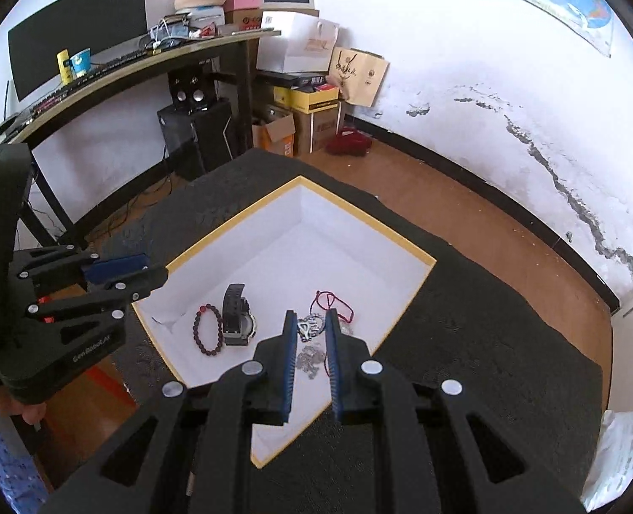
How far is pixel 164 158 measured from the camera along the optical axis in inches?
45.97

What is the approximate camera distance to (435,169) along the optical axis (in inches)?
56.42

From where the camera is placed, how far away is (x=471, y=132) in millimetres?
1138

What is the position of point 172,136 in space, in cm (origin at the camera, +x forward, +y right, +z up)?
(100.2, -68.8, 57.9)

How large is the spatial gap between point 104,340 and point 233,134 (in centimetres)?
116.5

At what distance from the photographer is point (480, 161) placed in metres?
1.207

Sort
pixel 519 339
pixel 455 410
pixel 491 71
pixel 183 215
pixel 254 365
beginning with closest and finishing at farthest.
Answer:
pixel 455 410 → pixel 254 365 → pixel 519 339 → pixel 183 215 → pixel 491 71

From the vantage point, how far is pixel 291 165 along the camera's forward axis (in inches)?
23.33

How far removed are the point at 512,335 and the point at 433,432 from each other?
0.450 metres

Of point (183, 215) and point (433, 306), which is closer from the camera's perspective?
point (433, 306)

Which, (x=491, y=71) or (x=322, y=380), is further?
(x=491, y=71)

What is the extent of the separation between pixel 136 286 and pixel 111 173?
4.306 feet

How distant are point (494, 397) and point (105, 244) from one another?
2.571 ft

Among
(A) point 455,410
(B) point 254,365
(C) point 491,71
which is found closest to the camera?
(A) point 455,410

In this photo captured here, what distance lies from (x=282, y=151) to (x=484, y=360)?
4.096 feet

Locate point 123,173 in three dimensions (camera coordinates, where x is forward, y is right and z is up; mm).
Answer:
(1022, -1005, 434)

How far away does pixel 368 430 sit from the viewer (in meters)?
0.275

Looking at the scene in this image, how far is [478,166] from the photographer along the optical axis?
48.36 inches

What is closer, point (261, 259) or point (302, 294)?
point (302, 294)

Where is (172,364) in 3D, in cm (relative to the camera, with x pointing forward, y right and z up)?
(22.1, -14.9, -11.2)

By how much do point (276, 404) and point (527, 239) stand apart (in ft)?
5.441

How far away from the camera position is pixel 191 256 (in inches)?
12.02

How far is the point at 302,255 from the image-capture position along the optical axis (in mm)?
426
